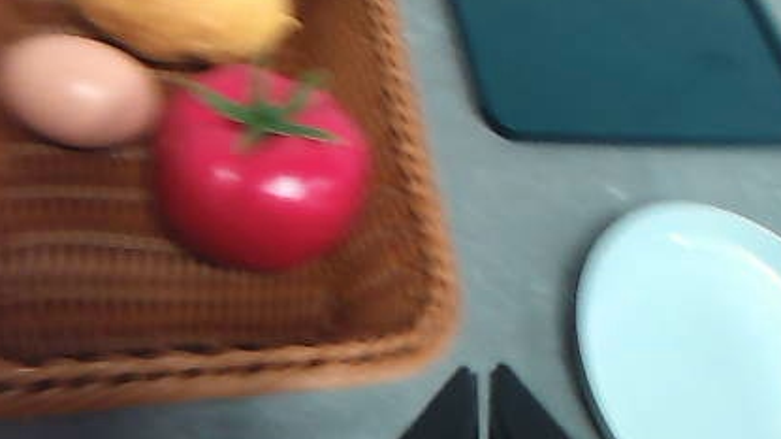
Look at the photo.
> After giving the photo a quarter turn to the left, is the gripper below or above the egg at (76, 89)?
above
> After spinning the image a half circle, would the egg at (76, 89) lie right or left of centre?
right
